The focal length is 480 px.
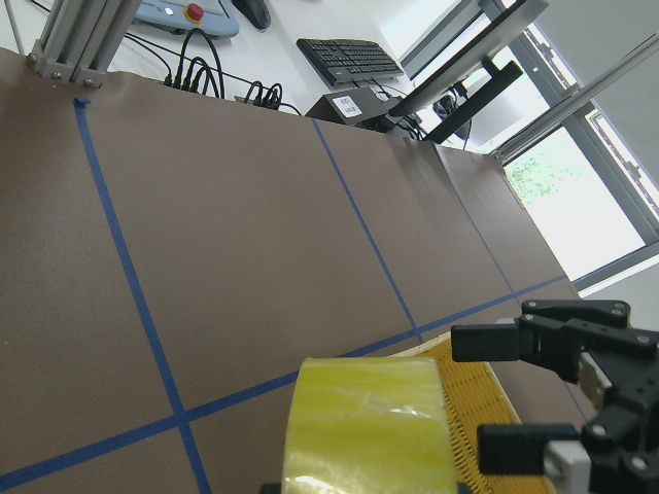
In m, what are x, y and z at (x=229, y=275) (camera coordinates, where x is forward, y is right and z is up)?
(0.528, -0.111, -0.029)

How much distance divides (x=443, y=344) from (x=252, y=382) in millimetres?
263

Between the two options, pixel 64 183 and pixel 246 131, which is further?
pixel 246 131

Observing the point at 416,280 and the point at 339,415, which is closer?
the point at 339,415

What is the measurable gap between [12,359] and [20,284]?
6.2 cm

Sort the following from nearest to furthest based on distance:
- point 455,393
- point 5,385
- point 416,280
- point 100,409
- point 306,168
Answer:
point 5,385
point 100,409
point 455,393
point 306,168
point 416,280

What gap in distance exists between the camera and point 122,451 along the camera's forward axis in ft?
1.211

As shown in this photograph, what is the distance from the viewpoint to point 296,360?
53.1 centimetres

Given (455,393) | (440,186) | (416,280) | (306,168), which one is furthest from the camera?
(440,186)

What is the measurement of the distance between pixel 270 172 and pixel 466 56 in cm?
50.4

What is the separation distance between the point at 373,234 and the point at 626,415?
581 millimetres

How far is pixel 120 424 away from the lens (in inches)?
14.90

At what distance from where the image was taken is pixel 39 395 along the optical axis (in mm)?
352

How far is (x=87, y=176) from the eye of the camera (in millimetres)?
473

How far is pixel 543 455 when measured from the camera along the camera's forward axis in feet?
0.646

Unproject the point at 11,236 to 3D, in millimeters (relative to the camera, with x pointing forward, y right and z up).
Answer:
(396, -264, 11)

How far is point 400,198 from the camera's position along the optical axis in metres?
0.892

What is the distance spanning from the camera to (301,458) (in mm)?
146

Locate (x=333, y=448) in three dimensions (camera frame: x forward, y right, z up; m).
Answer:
(0.148, 0.001, -0.062)

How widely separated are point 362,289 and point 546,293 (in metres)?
0.661

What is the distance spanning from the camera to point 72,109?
0.499 metres

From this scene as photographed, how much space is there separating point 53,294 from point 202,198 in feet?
0.685

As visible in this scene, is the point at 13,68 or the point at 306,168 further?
the point at 306,168
